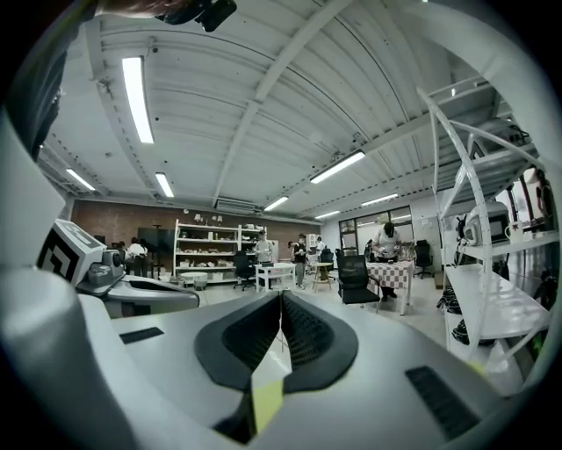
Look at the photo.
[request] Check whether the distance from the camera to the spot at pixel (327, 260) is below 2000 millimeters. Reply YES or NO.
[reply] NO
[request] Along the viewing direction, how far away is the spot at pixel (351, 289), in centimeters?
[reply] It's 177.8 centimeters away.
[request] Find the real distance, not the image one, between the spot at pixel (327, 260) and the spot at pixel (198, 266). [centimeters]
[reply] Roughly 427.2 centimeters.
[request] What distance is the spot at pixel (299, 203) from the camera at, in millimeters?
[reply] About 4902 millimeters from the camera.
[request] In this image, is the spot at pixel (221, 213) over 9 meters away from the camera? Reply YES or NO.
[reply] NO
